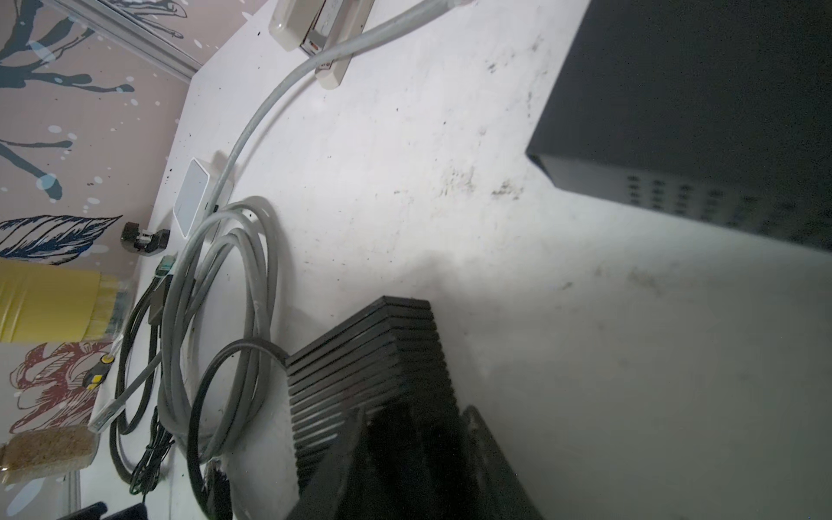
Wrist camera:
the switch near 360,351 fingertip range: 28 millimeters.
